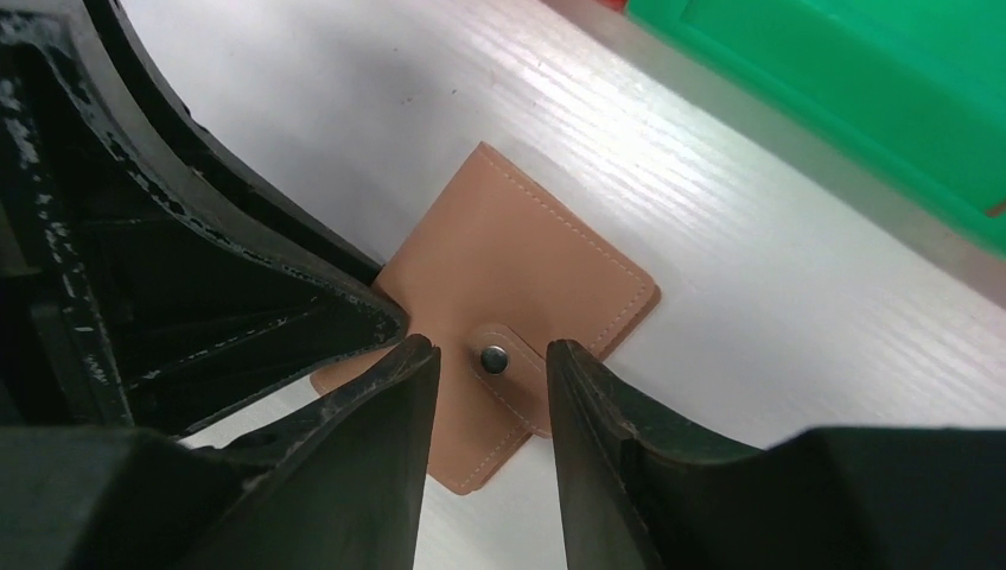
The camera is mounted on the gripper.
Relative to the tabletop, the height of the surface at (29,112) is 12 cm.
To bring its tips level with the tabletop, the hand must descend 4 cm.
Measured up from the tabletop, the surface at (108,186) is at 11 cm.
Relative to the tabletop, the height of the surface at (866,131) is 3 cm.
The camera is 18 cm above the tabletop.
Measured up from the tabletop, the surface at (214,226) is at 9 cm.
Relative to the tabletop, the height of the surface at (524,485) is 0 cm.
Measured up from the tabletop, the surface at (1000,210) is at 3 cm.
